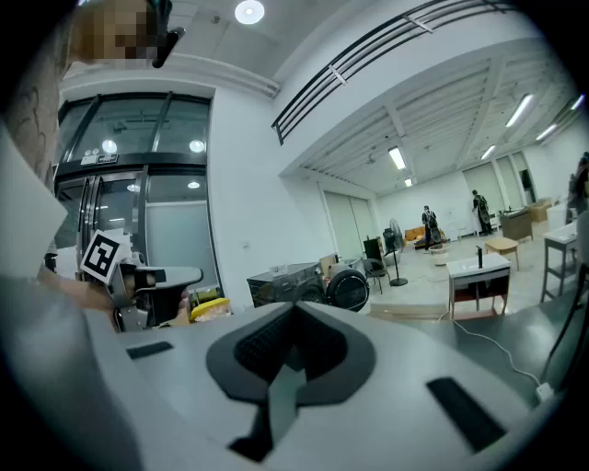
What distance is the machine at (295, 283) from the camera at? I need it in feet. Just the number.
3.5
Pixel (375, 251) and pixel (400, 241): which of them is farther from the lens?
pixel (375, 251)
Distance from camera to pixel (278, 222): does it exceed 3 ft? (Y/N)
Y
